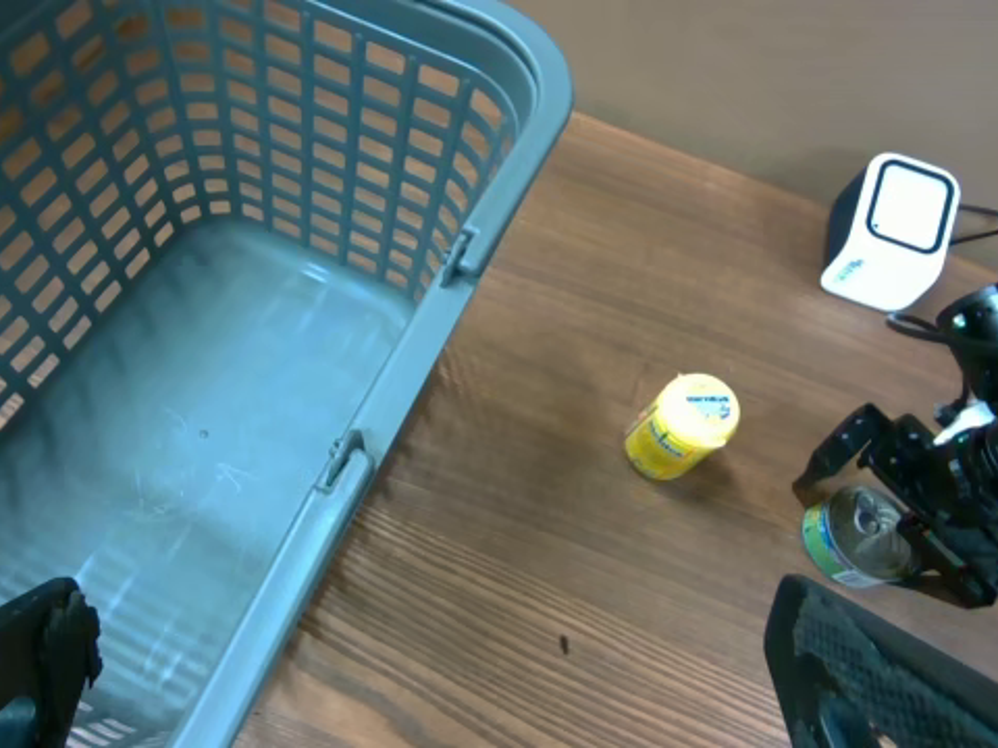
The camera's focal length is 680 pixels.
1. Determine how far the end effector tips are from the tin can at x=683, y=429. (Unit: inches) Digits only.
16.6
